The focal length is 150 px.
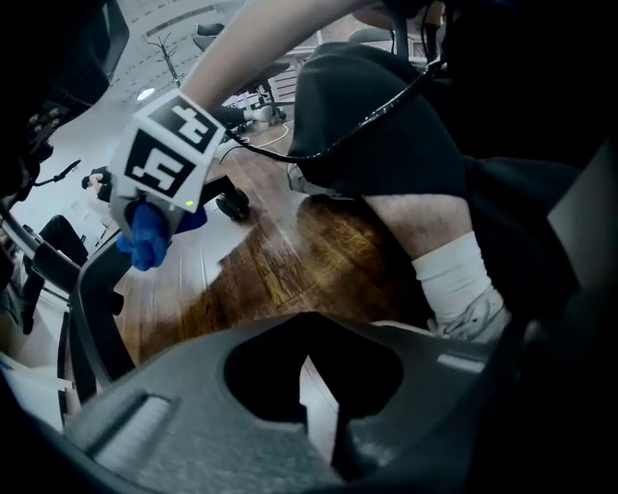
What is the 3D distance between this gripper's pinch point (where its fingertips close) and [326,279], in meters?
0.08

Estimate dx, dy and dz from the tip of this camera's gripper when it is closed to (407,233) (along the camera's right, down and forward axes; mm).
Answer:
(88, -64, 16)

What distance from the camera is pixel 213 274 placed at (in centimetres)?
22.8

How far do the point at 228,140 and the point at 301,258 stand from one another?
3.757ft

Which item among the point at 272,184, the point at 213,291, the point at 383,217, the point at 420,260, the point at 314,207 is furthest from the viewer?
the point at 272,184

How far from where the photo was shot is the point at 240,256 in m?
0.24

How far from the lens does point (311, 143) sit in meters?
0.17

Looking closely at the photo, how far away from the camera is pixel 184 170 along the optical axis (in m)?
0.08

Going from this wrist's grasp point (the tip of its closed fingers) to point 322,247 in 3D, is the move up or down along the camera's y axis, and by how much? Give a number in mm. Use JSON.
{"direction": "up", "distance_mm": 48}

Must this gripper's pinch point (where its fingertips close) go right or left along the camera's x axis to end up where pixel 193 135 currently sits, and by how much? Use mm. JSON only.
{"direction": "left", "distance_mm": 94}

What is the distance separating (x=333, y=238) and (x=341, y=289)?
8.2cm

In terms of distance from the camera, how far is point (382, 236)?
0.21 meters

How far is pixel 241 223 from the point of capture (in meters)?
0.29

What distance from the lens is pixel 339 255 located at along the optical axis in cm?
20.8

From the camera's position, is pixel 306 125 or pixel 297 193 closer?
pixel 306 125

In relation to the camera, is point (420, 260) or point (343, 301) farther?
point (343, 301)

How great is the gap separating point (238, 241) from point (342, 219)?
195 millimetres

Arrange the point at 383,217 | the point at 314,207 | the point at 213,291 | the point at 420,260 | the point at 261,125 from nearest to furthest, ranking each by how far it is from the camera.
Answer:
the point at 420,260, the point at 383,217, the point at 213,291, the point at 314,207, the point at 261,125

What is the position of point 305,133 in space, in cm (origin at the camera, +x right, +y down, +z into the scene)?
(-0.4, -15.1, 17.1)

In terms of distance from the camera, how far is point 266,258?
228 mm

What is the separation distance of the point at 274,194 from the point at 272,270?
19.3cm

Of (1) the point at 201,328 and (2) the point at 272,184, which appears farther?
(2) the point at 272,184

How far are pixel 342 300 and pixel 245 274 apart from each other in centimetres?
15.1

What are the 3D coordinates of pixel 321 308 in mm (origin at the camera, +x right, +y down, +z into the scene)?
(15, 80, 170)

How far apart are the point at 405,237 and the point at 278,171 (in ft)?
1.23

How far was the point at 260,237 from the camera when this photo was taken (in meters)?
0.26

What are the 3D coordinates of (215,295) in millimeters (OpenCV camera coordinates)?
(-150, 84, 204)
